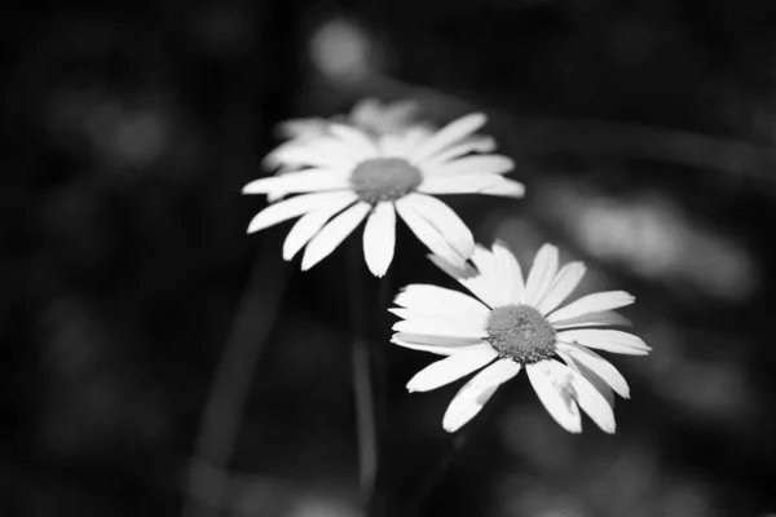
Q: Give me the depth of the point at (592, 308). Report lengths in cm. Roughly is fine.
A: about 15 cm
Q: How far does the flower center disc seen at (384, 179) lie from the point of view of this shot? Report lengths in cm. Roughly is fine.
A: about 17 cm
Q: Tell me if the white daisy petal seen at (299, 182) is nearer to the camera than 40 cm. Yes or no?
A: yes
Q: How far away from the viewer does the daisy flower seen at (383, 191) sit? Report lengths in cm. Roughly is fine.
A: about 17 cm
